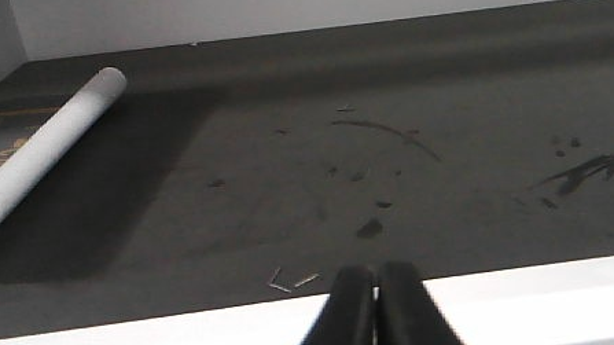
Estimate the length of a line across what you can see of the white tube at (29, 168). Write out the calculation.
Physical size: about 2.9 cm
Endpoints: (14, 154), (40, 178)
Size in pixels = sqrt((40 - 14)^2 + (178 - 154)^2) = 35 px
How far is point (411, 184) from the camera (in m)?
0.550
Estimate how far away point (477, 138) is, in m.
0.624
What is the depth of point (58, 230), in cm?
53.4
